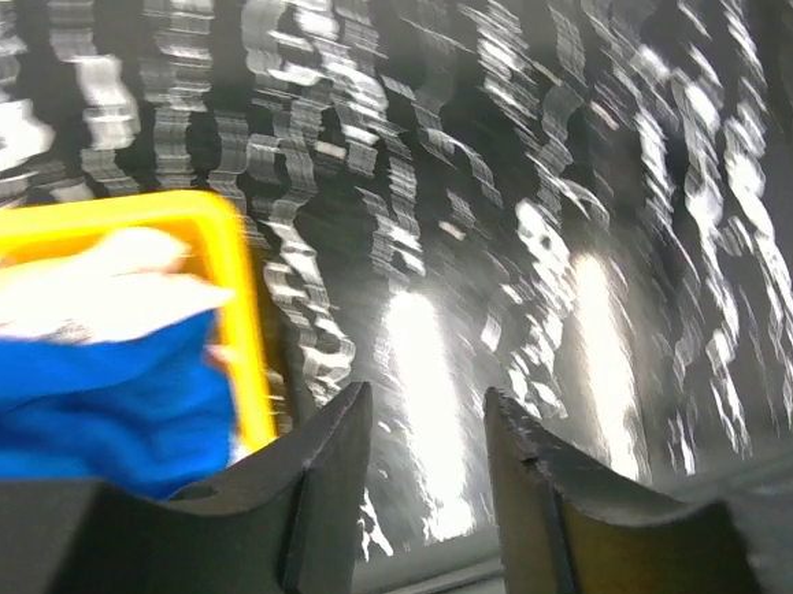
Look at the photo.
Question: How deep is the towel seen at column 136, row 414 relative to the fingertips, in the gripper's pointing direction?
Options: 56 millimetres | 37 millimetres
Answer: 56 millimetres

Question: does the tool need to go right to center on the towel seen at column 136, row 414
Options: Yes | No
Answer: No

